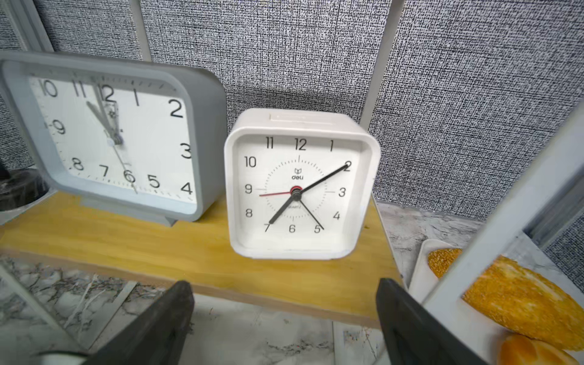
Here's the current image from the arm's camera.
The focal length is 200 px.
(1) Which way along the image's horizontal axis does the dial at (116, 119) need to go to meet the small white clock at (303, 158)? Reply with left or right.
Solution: right
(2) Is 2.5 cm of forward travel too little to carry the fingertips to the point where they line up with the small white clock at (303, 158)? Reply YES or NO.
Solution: YES
